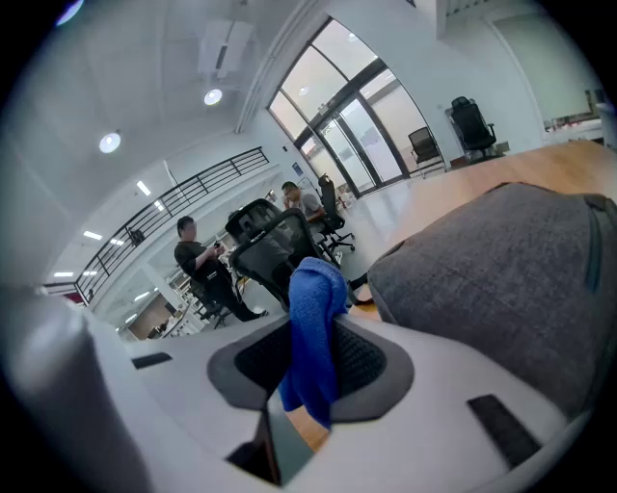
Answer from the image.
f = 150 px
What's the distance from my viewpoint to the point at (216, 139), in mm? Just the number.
4136
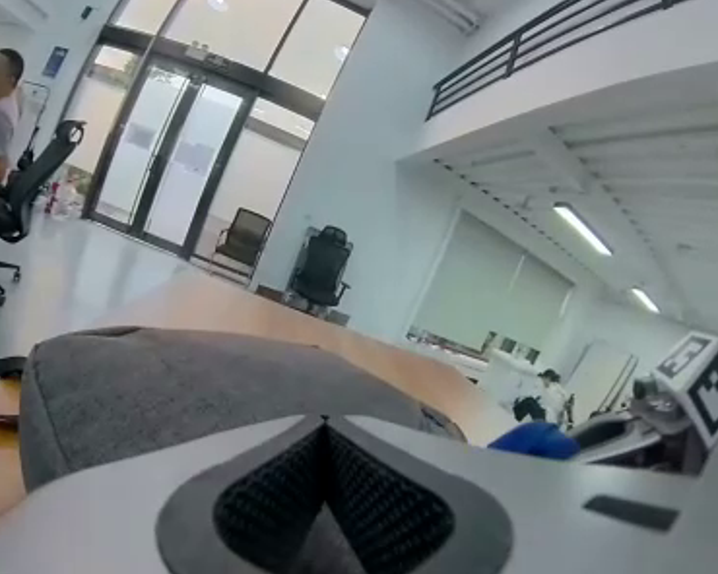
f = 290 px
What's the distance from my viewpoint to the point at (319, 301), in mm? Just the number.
3267
